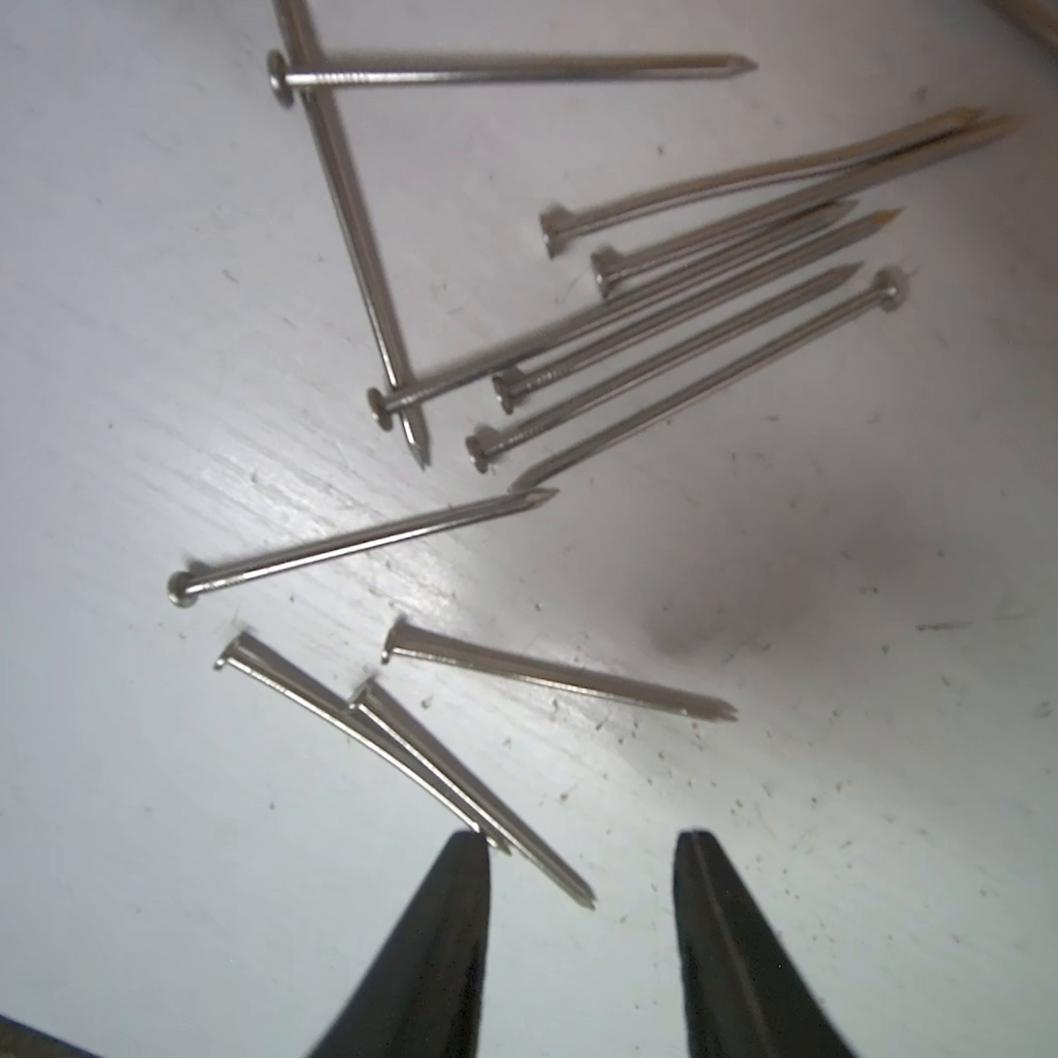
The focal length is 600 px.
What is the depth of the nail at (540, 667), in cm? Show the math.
Physical size ≈ 7.1 cm
Edges: (386, 639), (723, 701)
Size in pixels = √((723 - 386)² + (701 - 639)²) = 343 px
Distance = focal length × physical size / size in pixels = 600 × 7.1 / 343 = 12.4 cm
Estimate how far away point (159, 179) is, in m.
0.097
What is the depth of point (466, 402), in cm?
10.8
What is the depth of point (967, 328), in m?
0.107
